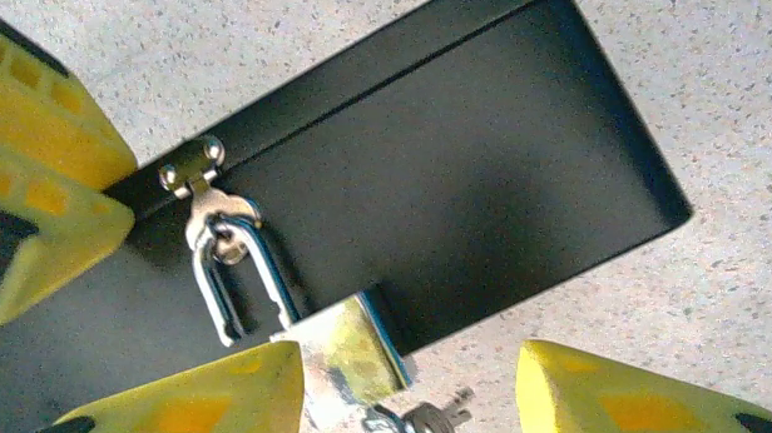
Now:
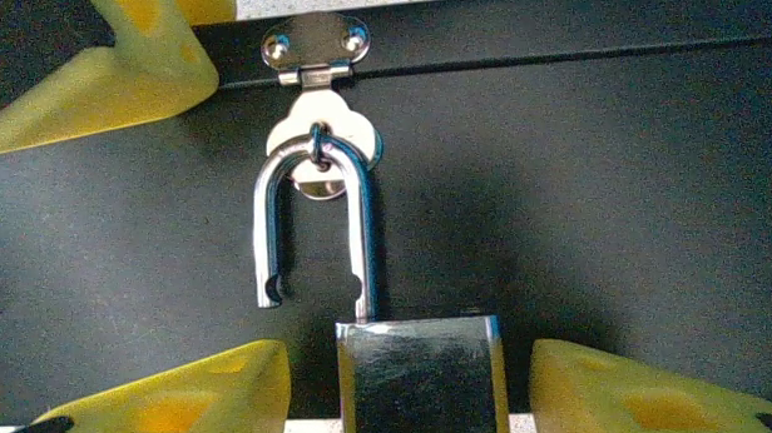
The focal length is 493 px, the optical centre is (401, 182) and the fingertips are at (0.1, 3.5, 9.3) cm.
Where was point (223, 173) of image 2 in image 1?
[172, 270]
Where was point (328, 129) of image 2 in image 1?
[221, 213]
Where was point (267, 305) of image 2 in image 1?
[231, 343]
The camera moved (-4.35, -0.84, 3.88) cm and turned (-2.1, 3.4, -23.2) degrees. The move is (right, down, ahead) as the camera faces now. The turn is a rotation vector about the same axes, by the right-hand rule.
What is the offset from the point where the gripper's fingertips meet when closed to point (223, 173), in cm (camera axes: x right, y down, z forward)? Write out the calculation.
In image 1: (172, 270)
Lens distortion: small
Without the rotation = (172, 270) rotated by (2.1, -3.4, 23.2) degrees = (123, 149)
Parallax in x = 123 - 223 = -100 px
Pixels from centre = 123 - 401 = -278 px
Depth = (focal length * move right - pixels from centre * move ahead) / parallax = (493 * (-4.35) - (-278) * 3.88) / (-100) = (-2144.55 - (-1078.64)) / (-100) = -1065.91 / (-100) = 10.7 cm
Right of the camera = (x - centre x) * depth / focal length = (223 - 401) * 10.7 / 493 = -3.9 cm
Down from the camera = (y - centre y) * depth / focal length = (173 - 182) * 10.7 / 493 = -0.2 cm
From the fingertips = (right, down, depth) - fingertips = (-3.9, -0.2, 10.7) - (0.1, 3.5, 9.3) = (-4.0, -3.7, 1.4) cm
Is that point where the fingertips would close? no
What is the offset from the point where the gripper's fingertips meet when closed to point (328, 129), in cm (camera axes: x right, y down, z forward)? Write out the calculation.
In image 1: (221, 213)
Lens distortion: small
Without the rotation = (221, 213) rotated by (2.1, -3.4, 23.2) degrees = (194, 115)
Parallax in x = 194 - 328 = -134 px
Pixels from centre = 194 - 401 = -207 px
Depth = (focal length * move right - pixels from centre * move ahead) / parallax = (493 * (-4.35) - (-207) * 3.88) / (-134) = (-2144.55 - (-803.16)) / (-134) = -1341.39 / (-134) = 10.0 cm
Right of the camera = (x - centre x) * depth / focal length = (328 - 401) * 10.0 / 493 = -1.5 cm
Down from the camera = (y - centre y) * depth / focal length = (129 - 182) * 10.0 / 493 = -1.1 cm
From the fingertips = (right, down, depth) - fingertips = (-1.5, -1.1, 10.0) - (0.1, 3.5, 9.3) = (-1.6, -4.6, 0.7) cm
Is that point where the fingertips would close? no
